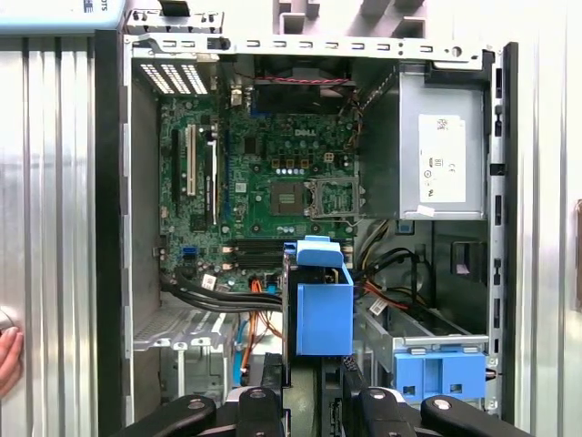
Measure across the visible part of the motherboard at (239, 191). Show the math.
Physical span ≈ 24.4 cm
Edges: (160, 191), (358, 191)
Span in pixels = 358 - 160 = 198 px
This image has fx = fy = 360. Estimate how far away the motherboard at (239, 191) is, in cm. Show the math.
Depth = focal length · physical span / span in pixels = 360 · 24.4 / 198 = 44.4 cm
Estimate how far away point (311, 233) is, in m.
0.457
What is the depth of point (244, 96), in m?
0.438
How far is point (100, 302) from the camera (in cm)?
29.1
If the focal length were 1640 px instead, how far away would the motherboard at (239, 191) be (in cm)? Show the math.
Depth = focal length · physical span / span in pixels = 1640 · 24.4 / 198 = 202.1 cm
